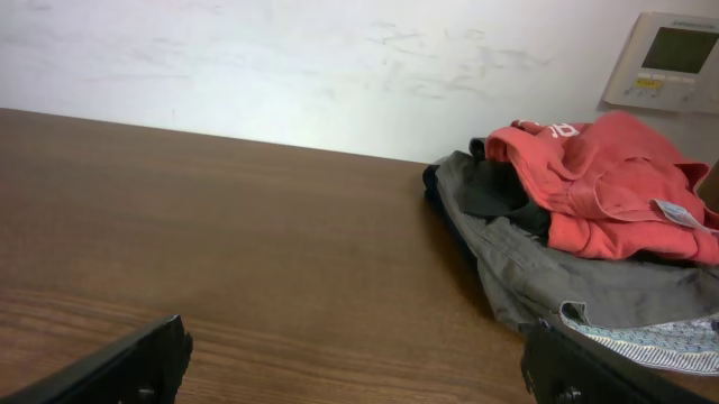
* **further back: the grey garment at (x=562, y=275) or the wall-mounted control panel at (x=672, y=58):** the wall-mounted control panel
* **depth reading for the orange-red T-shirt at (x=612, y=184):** 35.5 centimeters
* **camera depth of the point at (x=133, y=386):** 7.4 centimeters
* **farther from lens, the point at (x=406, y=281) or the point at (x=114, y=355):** the point at (x=406, y=281)
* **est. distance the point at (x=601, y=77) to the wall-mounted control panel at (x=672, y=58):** 8.3 centimeters
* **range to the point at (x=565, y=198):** 34.7 centimeters
